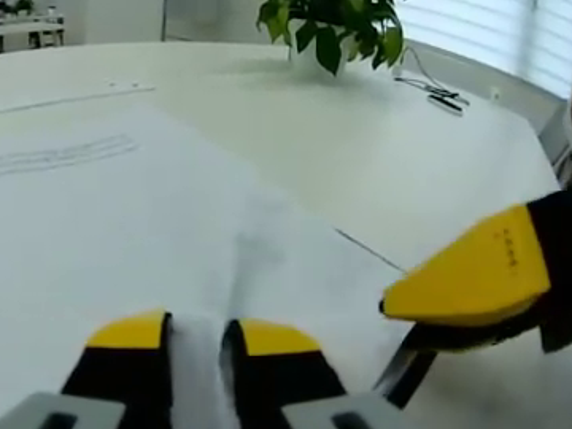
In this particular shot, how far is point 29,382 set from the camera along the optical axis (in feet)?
0.252

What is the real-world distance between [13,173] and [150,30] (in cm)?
289.8

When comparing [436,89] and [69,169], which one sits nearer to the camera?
[69,169]

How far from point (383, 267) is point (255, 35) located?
2.955 m

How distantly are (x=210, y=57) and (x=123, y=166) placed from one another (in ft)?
2.125

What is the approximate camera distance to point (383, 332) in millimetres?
134

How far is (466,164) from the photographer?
1.315 ft

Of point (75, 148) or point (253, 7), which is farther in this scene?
point (253, 7)

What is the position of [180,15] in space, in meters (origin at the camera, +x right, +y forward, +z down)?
(-1.024, 2.912, -2.079)

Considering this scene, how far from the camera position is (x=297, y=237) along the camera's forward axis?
18.0 centimetres

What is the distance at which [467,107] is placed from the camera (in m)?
0.925

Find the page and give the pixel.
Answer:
(240, 245)

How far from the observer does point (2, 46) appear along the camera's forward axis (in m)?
2.767

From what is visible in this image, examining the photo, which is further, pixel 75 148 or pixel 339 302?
pixel 75 148

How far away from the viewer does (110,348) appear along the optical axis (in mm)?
79

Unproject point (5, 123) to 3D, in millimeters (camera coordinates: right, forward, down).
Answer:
(-283, 244, -87)

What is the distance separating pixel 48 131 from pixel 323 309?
0.284 metres

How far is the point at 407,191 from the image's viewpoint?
0.948ft
